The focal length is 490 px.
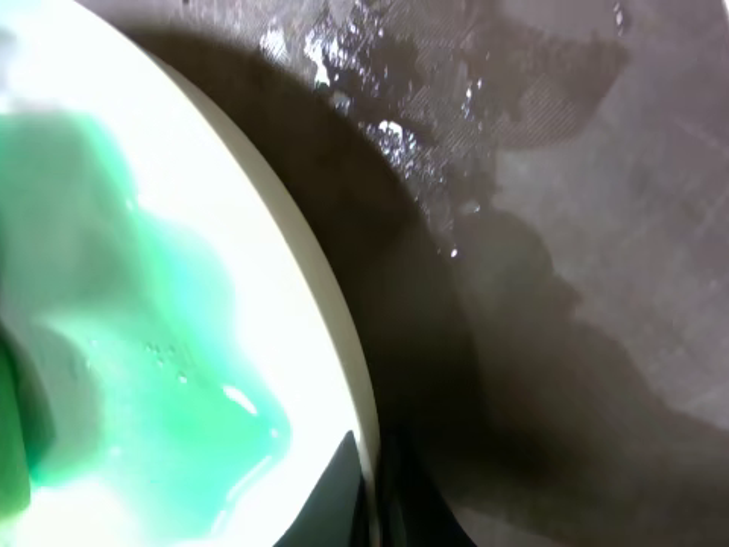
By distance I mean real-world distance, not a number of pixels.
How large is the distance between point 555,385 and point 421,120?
4.8 cm

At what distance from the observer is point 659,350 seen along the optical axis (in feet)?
0.230

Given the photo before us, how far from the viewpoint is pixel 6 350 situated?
13.4 cm

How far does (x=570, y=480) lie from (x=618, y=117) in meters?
0.058

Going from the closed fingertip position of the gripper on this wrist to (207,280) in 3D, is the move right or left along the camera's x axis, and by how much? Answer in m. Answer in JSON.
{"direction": "left", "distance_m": 0.034}

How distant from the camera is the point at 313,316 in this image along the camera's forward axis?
0.292 ft

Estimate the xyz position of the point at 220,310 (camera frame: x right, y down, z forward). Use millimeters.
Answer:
(-29, 8, 102)

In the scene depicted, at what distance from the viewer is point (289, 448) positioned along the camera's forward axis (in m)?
0.104

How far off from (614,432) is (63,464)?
5.59 inches

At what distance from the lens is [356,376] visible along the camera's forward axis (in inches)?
3.49

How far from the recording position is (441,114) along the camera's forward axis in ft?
0.254

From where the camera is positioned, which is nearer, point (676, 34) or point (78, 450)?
point (676, 34)

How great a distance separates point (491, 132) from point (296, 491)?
83mm

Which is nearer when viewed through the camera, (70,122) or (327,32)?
(327,32)

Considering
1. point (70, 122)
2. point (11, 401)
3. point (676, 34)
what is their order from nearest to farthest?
1. point (676, 34)
2. point (70, 122)
3. point (11, 401)

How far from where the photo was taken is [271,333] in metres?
0.098

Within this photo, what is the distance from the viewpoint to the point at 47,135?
111 mm

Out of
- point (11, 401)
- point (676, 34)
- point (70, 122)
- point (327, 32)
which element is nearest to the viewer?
point (676, 34)

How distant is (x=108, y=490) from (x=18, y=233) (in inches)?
2.80

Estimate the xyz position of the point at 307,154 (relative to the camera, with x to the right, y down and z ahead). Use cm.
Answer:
(-1.0, -2.2, 9.1)

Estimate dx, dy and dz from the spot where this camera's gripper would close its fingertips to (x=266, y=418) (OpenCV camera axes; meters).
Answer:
(-0.023, -0.004, 0.009)

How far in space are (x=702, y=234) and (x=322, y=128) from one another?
0.201 feet

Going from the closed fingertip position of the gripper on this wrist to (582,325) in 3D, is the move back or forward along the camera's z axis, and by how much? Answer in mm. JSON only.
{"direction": "back", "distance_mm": 20}

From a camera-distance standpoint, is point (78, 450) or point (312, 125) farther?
point (78, 450)

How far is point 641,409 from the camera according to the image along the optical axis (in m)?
0.073

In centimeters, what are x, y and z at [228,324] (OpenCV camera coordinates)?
(-2.8, 1.0, 10.2)

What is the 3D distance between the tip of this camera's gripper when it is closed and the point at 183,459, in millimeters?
52
